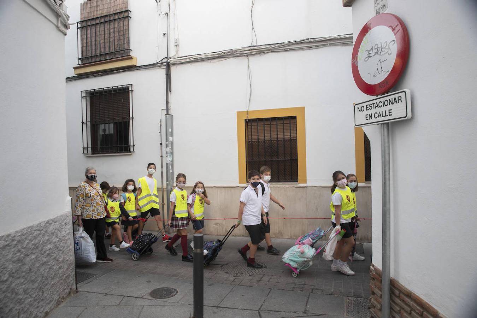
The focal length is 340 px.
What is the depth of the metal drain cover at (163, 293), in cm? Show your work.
Edge pixels: (148, 294), (178, 292)
True size ≈ 39.7 cm
Size in pixels = √((178 - 148)² + (294 - 292)²) = 30 px
Depth = focal length × true size / size in pixels = 340 × 39.7 / 30 = 449.9 cm
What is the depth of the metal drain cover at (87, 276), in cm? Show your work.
Edge pixels: (76, 272), (96, 275)
True size ≈ 32.6 cm
Size in pixels = √((96 - 76)² + (275 - 272)²) = 20 px
Depth = focal length × true size / size in pixels = 340 × 32.6 / 20 = 554.2 cm
